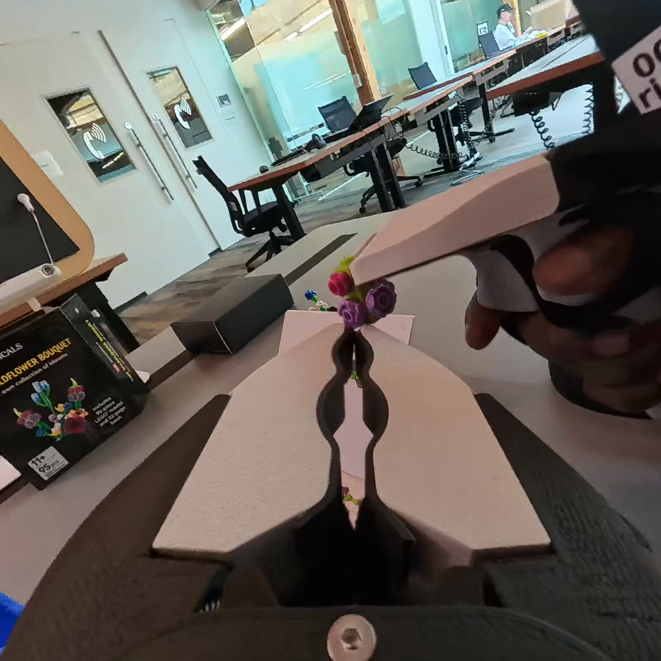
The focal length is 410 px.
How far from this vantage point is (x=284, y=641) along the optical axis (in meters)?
0.047

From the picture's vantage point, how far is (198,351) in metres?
0.541

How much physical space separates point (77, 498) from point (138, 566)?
0.368 m

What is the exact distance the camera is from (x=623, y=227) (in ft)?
0.357

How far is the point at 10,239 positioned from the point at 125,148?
16.115 feet

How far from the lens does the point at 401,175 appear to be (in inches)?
171.78

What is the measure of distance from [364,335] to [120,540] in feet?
0.247

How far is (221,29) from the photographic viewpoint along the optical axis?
5.355 meters

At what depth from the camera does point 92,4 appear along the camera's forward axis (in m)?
4.426

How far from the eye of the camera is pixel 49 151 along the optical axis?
4194 millimetres

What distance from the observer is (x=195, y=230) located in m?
5.199

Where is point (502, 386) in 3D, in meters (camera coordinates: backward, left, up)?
(-0.267, -0.116, -0.039)

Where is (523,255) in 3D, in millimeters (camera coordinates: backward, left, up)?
(-128, -61, 23)

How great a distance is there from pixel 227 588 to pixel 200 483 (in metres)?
0.021

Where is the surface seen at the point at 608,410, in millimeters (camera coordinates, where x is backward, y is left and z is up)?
(-214, -153, -45)

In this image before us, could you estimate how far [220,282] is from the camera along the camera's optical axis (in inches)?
159.89
